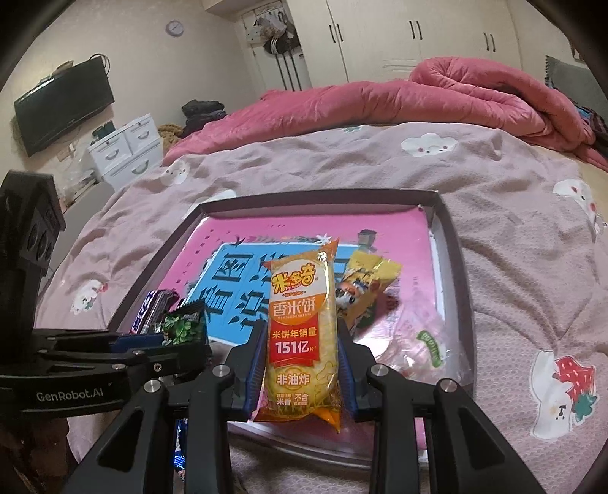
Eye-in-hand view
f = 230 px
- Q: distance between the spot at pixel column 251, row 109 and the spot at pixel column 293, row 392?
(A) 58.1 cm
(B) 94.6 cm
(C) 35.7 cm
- B
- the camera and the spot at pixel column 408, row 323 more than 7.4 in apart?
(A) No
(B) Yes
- A
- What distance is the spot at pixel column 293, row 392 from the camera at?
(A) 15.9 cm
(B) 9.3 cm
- B
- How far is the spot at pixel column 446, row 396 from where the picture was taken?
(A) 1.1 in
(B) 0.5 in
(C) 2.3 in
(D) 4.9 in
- C
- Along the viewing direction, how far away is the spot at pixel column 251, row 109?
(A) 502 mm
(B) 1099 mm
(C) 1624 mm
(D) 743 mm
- D
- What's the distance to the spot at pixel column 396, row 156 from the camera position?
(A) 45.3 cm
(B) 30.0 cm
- B
